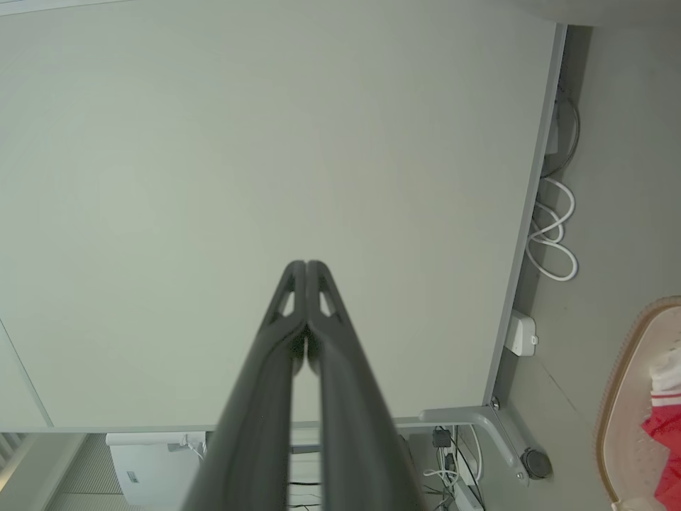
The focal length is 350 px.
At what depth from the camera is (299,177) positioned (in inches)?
25.36

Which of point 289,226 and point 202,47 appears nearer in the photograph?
point 202,47

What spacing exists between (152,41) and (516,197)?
70.9 centimetres

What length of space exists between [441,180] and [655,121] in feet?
1.03

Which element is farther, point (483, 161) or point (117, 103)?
point (483, 161)

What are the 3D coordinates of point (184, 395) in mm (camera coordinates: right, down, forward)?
(-396, 355, 847)

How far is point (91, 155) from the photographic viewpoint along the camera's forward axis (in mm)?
584

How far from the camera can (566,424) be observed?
2.457ft

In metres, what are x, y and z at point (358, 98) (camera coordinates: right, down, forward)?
(0.030, -0.270, 0.597)

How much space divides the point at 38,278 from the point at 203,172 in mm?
439

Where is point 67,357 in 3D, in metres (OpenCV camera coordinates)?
(-0.651, 0.244, 0.764)

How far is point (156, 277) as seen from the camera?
69.9cm

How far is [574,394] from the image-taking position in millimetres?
718

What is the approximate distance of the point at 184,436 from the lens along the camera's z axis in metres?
0.93

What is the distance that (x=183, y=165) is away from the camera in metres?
0.61

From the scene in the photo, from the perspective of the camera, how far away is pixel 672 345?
399mm

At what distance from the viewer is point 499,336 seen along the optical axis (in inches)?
33.56

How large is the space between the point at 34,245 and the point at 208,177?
39.7 centimetres

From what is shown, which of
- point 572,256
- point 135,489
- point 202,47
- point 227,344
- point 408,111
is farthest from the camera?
point 135,489

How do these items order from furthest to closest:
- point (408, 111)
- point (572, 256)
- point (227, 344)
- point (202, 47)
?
point (227, 344), point (572, 256), point (408, 111), point (202, 47)

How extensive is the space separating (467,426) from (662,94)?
3.711 ft

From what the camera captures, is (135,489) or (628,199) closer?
(628,199)

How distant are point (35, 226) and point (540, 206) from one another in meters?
1.04
